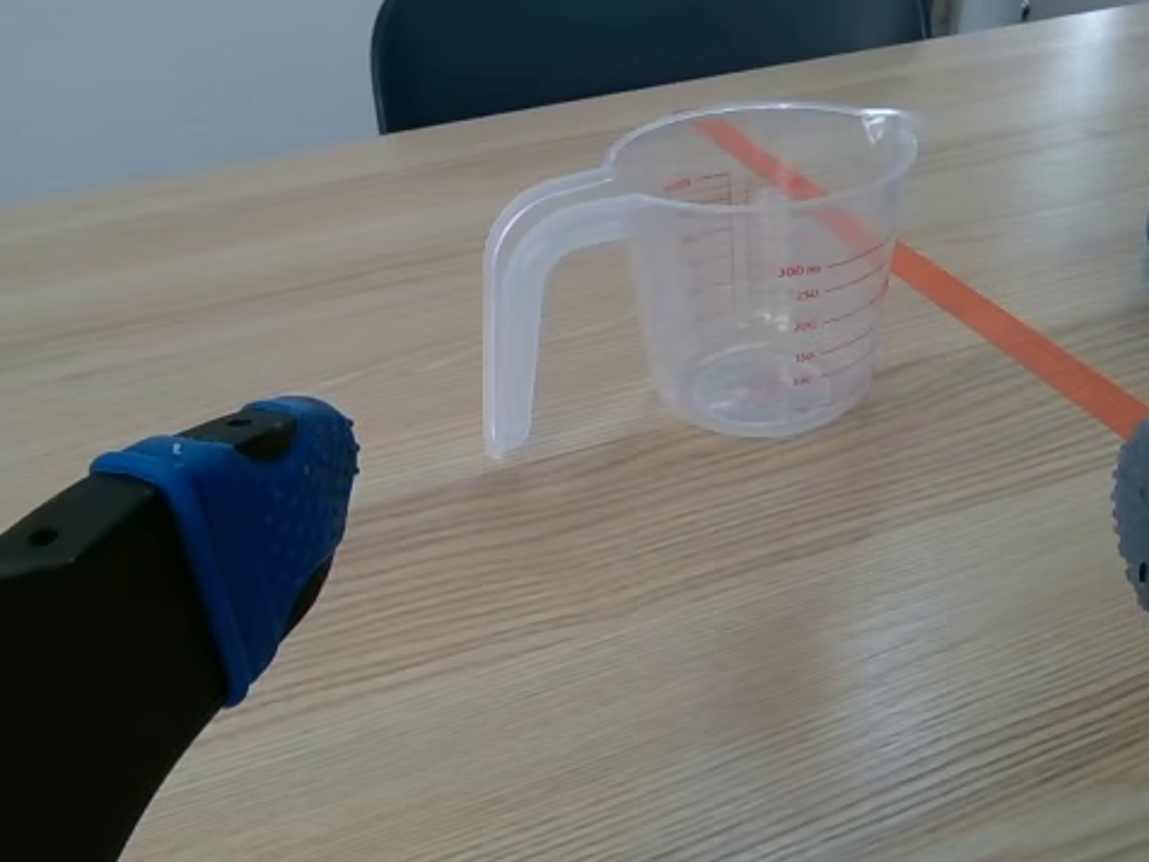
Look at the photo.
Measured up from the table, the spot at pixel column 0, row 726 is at 13.6 cm.
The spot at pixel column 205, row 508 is 13.4 cm above the table.
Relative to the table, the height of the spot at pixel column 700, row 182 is 6.6 cm.
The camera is 18.5 cm above the table.
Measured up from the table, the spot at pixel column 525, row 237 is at 7.9 cm.
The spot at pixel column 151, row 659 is 12.7 cm above the table.
